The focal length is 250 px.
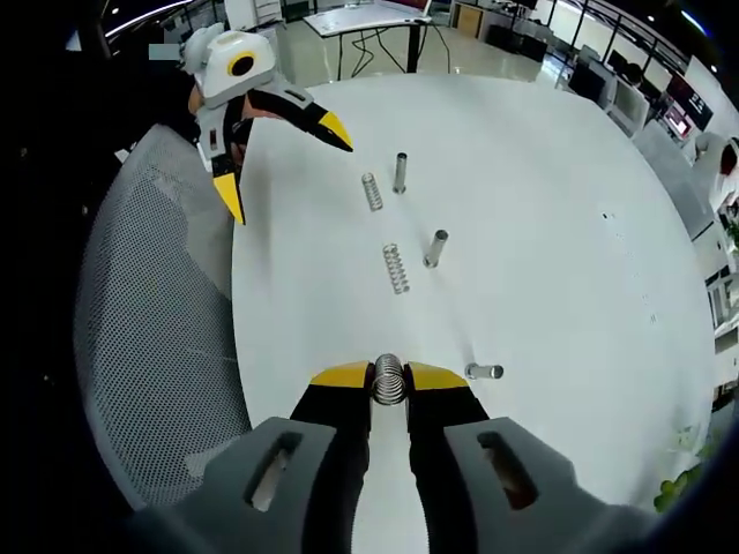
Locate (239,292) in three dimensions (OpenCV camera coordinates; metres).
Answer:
(-0.162, 0.033, 0.253)

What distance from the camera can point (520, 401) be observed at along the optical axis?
196 millimetres

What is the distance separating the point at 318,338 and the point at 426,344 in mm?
108

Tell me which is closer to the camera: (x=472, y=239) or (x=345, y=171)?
(x=472, y=239)

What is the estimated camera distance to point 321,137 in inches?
8.74

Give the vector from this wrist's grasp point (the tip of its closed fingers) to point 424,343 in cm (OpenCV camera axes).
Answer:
(4.2, 1.6, 10.3)

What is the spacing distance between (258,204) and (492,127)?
0.453 meters

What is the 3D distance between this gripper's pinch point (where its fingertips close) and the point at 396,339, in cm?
10.7

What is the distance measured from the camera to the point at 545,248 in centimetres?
27.8

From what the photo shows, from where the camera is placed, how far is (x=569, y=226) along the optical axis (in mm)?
297

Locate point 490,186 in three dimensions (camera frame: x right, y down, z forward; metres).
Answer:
(0.168, -0.117, 0.324)

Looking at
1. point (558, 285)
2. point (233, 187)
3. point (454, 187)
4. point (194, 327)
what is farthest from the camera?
point (454, 187)

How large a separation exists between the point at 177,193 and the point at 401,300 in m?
0.317

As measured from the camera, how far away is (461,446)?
0.050 meters

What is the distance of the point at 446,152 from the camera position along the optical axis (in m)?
0.354

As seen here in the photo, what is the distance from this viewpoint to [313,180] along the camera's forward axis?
325 mm

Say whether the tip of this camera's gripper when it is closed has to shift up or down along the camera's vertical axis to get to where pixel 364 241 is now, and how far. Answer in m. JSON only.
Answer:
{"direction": "up", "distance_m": 0.088}

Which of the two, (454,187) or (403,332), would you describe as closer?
(403,332)

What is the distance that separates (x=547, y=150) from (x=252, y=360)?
2.041 ft

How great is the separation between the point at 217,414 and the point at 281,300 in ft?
0.515

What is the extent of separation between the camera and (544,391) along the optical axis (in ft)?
0.646

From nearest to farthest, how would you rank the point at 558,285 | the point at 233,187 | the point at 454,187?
the point at 233,187 → the point at 558,285 → the point at 454,187

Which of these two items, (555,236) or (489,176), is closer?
(555,236)

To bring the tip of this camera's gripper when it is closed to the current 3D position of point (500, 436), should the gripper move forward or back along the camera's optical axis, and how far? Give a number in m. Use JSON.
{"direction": "back", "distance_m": 0.076}

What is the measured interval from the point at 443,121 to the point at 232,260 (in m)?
0.428

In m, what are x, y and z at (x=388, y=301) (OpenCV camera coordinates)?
(0.011, 0.038, 0.249)

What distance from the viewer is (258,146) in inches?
14.68
